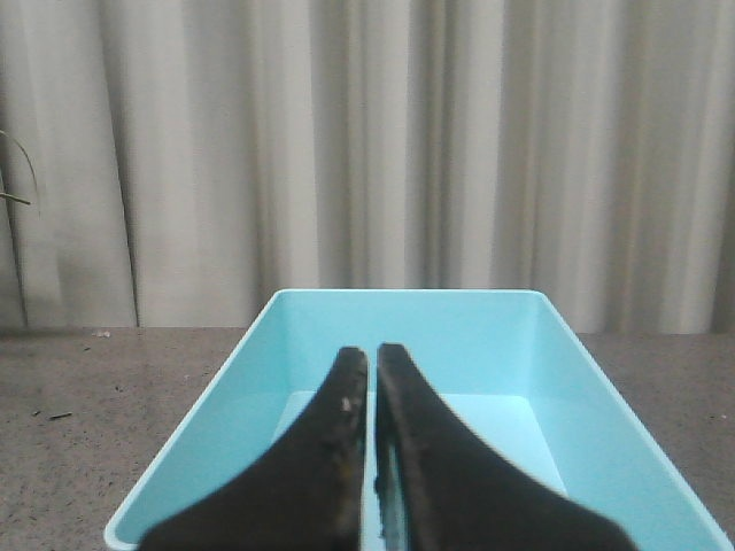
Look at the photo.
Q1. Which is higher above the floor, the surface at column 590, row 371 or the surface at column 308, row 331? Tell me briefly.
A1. It's the surface at column 590, row 371.

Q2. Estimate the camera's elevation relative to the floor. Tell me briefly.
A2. The camera is at 27.1 cm.

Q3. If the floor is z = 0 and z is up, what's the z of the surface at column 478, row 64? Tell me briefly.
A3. It's 31.4 cm up.

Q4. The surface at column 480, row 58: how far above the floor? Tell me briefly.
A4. It's 32.0 cm up.

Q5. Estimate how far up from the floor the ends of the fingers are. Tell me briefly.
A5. The tips are 21.0 cm up.

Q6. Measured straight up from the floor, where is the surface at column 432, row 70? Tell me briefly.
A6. It's 31.0 cm up.

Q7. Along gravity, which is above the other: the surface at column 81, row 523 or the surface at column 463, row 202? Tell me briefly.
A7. The surface at column 463, row 202 is higher.

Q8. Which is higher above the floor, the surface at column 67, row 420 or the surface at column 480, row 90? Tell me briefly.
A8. It's the surface at column 480, row 90.

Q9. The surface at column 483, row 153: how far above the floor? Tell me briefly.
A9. It's 21.6 cm up.

